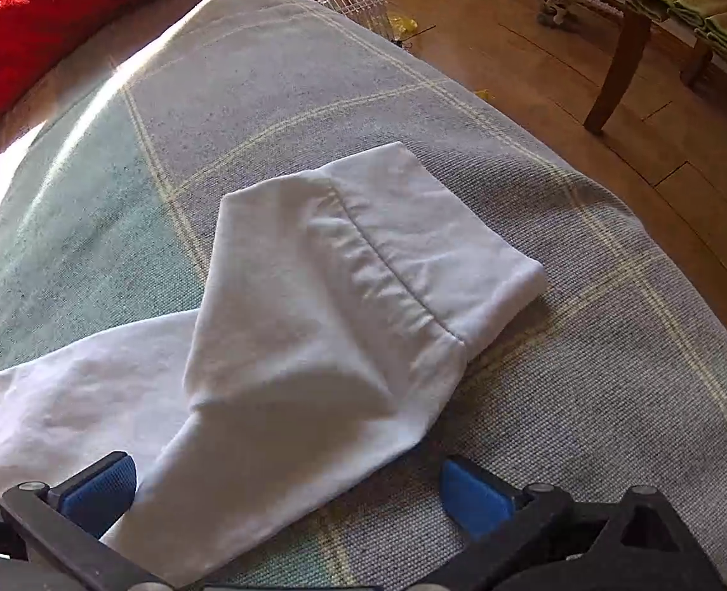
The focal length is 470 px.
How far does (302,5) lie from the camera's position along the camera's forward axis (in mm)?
339

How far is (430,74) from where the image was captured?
0.861 ft

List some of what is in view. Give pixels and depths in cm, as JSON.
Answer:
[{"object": "floor", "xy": [528, 52], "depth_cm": 97.0}]

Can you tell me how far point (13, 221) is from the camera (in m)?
0.262

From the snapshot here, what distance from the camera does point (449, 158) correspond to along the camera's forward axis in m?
0.207

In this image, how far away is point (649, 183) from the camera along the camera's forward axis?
75.4 cm

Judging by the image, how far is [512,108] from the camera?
0.903 m

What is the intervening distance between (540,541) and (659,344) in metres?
0.129

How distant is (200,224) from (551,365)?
15.9cm

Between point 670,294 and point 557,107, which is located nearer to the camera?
point 670,294

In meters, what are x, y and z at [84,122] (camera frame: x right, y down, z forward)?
(-0.199, -0.135, 0.290)

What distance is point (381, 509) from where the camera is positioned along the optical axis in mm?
136

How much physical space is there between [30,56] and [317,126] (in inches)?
14.87

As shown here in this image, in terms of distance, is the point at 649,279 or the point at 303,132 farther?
the point at 303,132

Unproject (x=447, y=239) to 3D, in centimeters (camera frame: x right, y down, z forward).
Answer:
(3.3, -2.2, 18.3)

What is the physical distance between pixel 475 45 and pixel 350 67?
36.82 inches

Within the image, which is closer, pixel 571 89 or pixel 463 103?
pixel 463 103

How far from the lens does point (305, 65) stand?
0.881 feet
